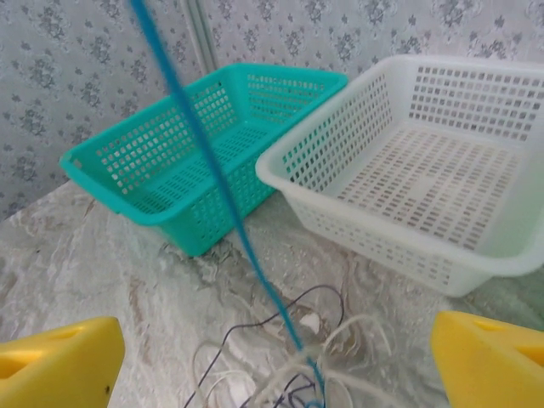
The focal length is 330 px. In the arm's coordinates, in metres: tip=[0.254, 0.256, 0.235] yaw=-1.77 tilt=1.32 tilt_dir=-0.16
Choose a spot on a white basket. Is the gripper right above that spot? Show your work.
White basket: pixel (416, 169)
Going straight down, the gripper lands: below the picture
Gap right in the picture ≈ 0.166 m
Gap up in the picture ≈ 0.330 m
Picture right, in the arm's axes = (cos(yaw), sin(yaw)) = (cos(-1.77), sin(-1.77)) = (-0.198, -0.980)
Picture up, in the arm's axes = (-sin(yaw), cos(yaw)) = (0.980, -0.198)
Move = gap right × picture right + gap up × picture up = 0.166 × (-0.198, -0.980) + 0.330 × (0.980, -0.198) = (0.291, -0.228) m
Target = tip + move = (0.254, 0.256) + (0.291, -0.228) = (0.545, 0.028) m
Length of the move = √(0.291² + (-0.228)²) = 0.370 m
Lined up (within 0.02 m)? 0.370 ≥ 0.02, so no
